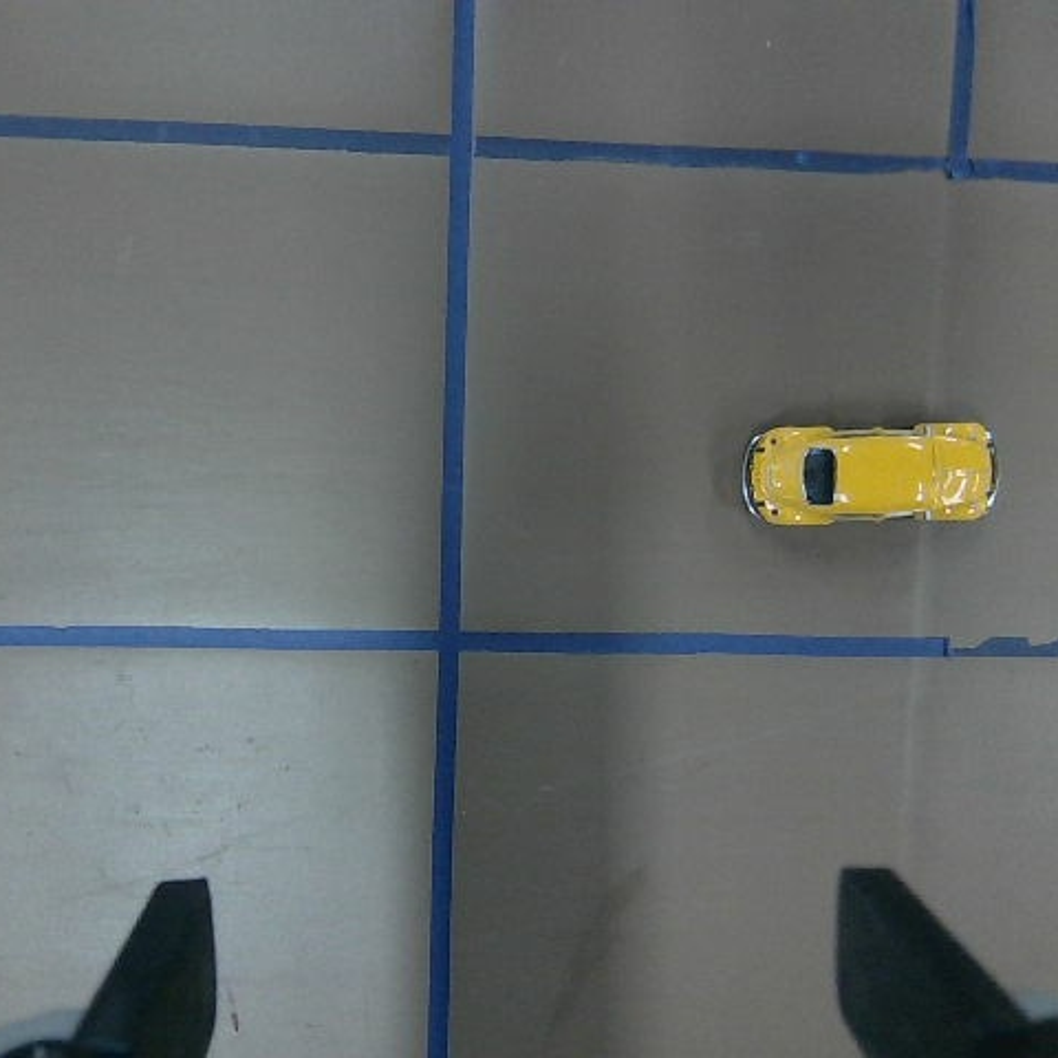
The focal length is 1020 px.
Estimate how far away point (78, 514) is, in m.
0.491
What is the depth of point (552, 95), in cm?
49.0
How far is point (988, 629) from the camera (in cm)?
52.3
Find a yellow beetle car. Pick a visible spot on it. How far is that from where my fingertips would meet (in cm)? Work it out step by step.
Where the fingertips would meet: pixel (517, 899), depth ~ 16.0 cm
Yellow beetle car: pixel (812, 474), depth ~ 47.9 cm
Ahead = object depth - fingertip depth = 47.9 - 16.0 = 31.9 cm
Right of the fingertips ~ 16.3 cm
Down from the fingertips ~ -8.5 cm
Distance = sqrt(ahead**2 + right**2 + down**2) = sqrt(31.9**2 + 16.3**2 + (-8.5)**2) = 36.8 cm
